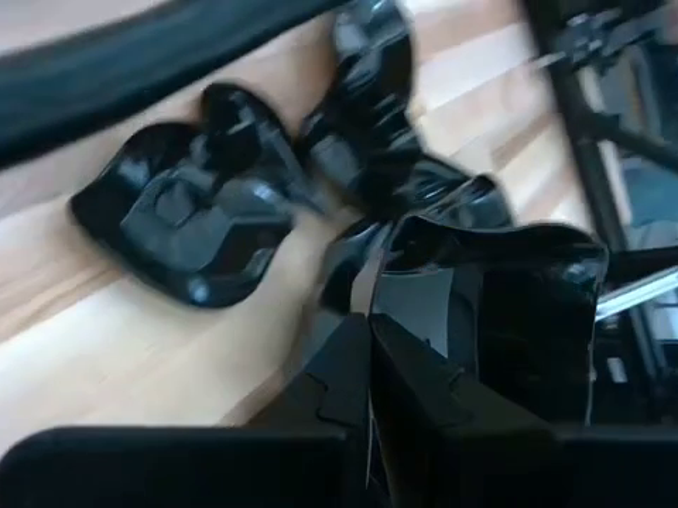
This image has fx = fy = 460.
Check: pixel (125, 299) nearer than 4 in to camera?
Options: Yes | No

No

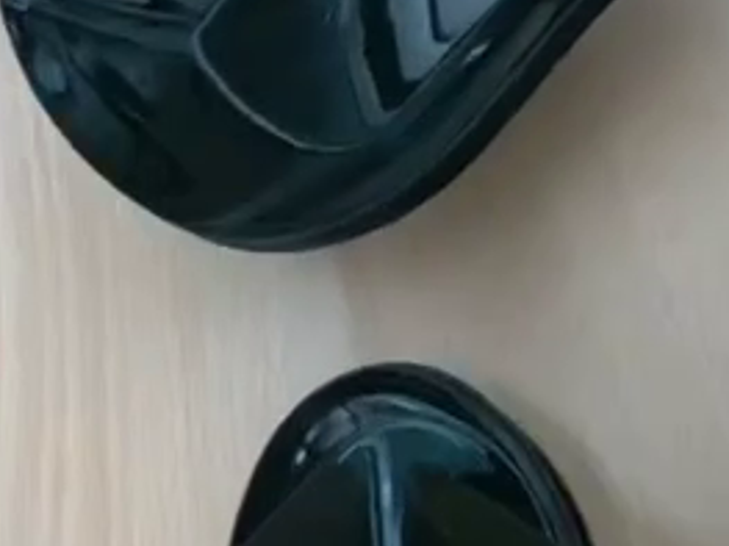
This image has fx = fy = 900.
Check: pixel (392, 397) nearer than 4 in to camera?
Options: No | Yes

No

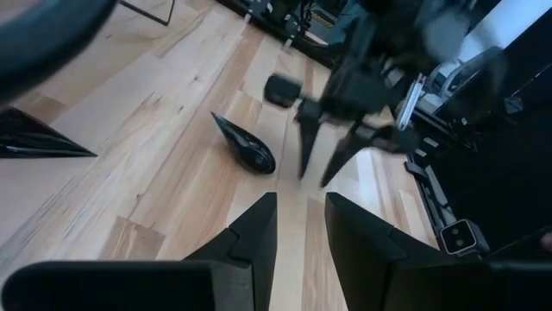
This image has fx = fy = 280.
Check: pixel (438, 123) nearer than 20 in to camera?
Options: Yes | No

No

